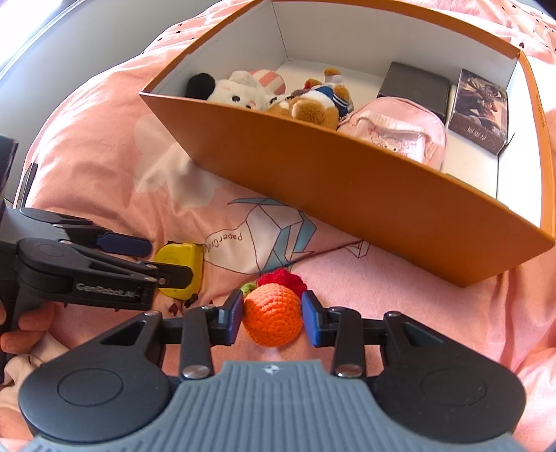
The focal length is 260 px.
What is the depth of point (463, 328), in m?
0.14
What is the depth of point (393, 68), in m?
0.23
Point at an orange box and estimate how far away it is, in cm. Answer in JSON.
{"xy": [473, 218], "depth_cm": 9.2}
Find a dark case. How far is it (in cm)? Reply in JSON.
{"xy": [421, 87], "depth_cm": 20.9}
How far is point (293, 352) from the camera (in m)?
0.16
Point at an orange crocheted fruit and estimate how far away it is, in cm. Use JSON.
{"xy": [273, 321], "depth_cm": 12.0}
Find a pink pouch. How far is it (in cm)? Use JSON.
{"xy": [396, 124], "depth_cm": 16.6}
